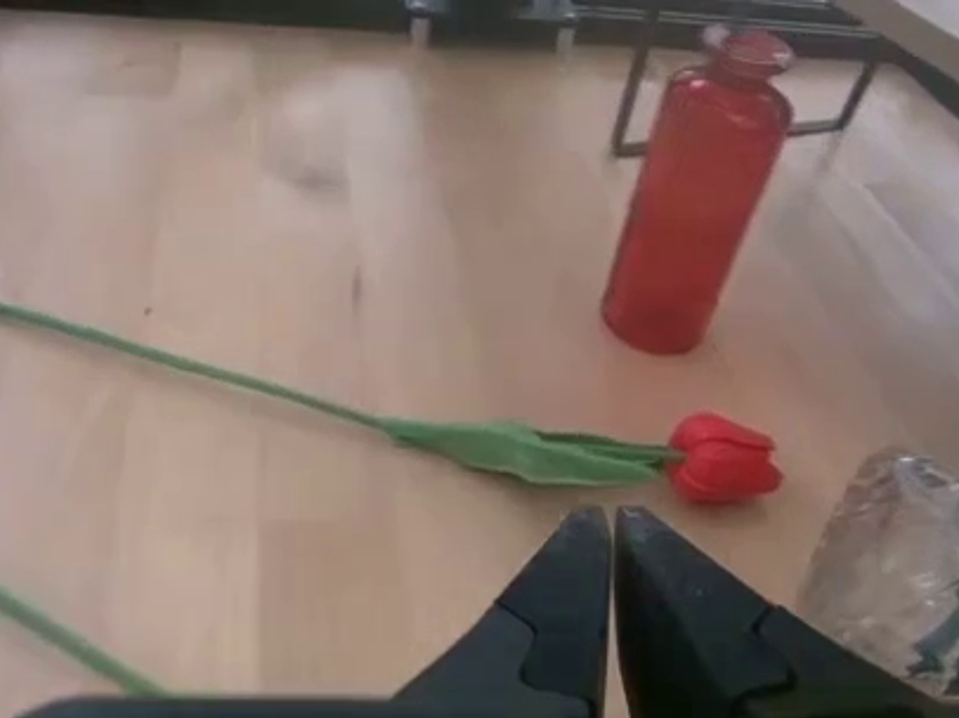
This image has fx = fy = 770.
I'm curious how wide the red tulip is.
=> 3.6 centimetres
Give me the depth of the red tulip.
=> 28.9 centimetres
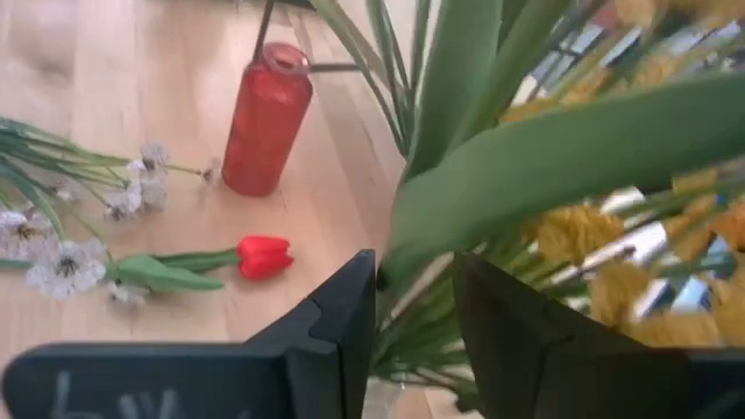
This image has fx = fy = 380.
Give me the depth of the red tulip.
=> 28.4 centimetres
